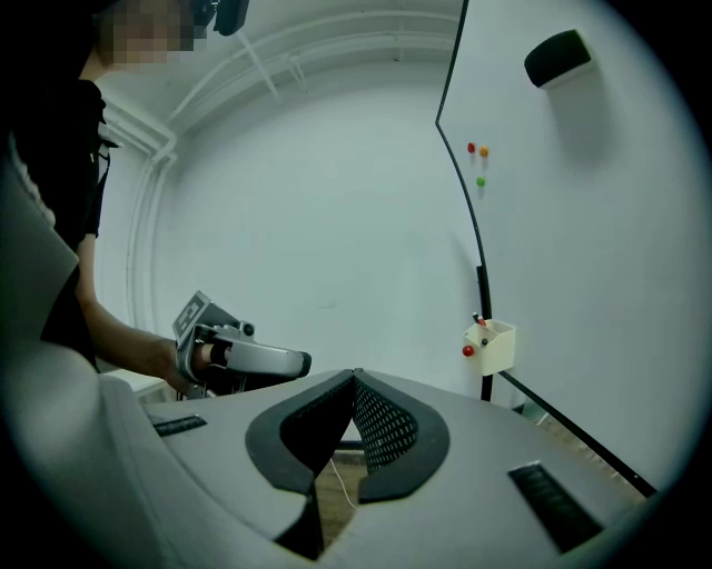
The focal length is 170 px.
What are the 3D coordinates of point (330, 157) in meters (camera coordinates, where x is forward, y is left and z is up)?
(0.964, 0.176, 0.853)

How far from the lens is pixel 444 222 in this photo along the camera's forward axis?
871mm

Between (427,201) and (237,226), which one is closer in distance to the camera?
(427,201)

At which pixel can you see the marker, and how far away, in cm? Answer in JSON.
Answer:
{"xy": [480, 320], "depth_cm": 41.6}

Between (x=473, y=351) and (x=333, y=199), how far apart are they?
1.003 meters

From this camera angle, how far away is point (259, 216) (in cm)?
100.1

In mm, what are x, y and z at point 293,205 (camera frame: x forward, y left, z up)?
(975, 408, 505)

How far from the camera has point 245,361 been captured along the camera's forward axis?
0.124 m

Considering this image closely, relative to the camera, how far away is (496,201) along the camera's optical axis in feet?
1.050

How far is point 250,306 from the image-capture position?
0.976 meters

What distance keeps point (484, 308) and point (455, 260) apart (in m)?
0.486

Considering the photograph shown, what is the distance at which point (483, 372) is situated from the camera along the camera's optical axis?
327mm

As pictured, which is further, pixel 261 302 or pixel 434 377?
pixel 261 302

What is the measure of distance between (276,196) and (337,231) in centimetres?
52.5

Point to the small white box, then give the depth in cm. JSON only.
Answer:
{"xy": [494, 347], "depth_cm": 32.1}

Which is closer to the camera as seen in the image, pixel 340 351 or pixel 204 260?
pixel 340 351

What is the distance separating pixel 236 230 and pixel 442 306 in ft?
4.695

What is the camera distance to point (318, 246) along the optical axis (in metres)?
0.944

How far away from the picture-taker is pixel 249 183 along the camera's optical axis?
1.034 meters
